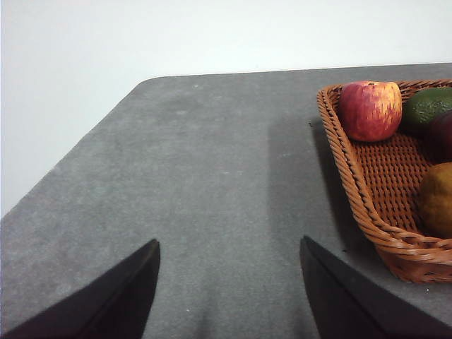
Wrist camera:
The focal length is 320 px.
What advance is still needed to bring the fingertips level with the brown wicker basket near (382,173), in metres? Roughly 0.208 metres.
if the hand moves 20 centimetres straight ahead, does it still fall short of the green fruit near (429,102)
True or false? True
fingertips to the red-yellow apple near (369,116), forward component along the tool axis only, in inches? Roughly 9.8 inches ahead of the tips.
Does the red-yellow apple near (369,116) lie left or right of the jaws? Right, that's it.
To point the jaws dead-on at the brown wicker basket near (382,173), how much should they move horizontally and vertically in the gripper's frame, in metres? Go 0.156 metres to the right and 0.050 metres down.
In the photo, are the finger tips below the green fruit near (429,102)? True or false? True.
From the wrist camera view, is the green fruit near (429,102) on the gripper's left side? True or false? False
